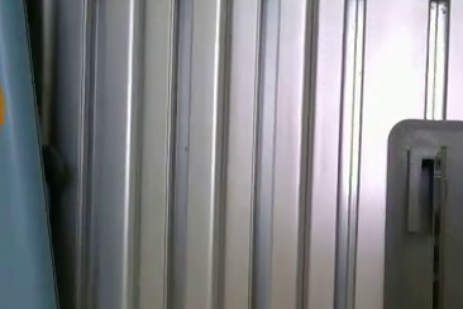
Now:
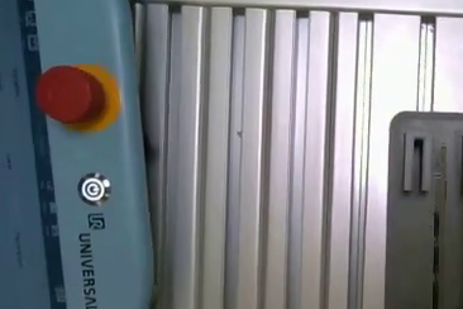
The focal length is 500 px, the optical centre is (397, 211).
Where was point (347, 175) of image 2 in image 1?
[330, 201]
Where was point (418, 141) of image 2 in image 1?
[427, 161]
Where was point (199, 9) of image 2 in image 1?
out of view
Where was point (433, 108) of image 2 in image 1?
[446, 114]
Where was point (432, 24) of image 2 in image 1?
[444, 3]
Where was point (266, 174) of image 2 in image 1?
[221, 202]
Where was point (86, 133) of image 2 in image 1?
out of view
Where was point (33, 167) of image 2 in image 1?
out of view
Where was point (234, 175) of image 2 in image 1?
[179, 204]
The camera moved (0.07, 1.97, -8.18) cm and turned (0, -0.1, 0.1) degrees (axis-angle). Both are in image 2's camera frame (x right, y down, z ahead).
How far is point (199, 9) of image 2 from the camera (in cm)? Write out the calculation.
Same point in image 1: out of view, so can't triangulate
Depth ~ 31.2 cm
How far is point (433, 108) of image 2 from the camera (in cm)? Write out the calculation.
Same point in image 1: (446, 114)
Lens distortion: small
Without the rotation = (446, 114) rotated by (0, 0.1, -0.1) degrees = (447, 114)
Shift in x = 447 - 433 = 14 px
Pixels from centre = 447 - 397 = 50 px
Depth = (focal length * move right - pixels from centre * move ahead) / shift = (500 * 0.07 - 50 * (-8.18)) / 14 = (35 - (-409)) / 14 = 444 / 14 = 31.7 cm
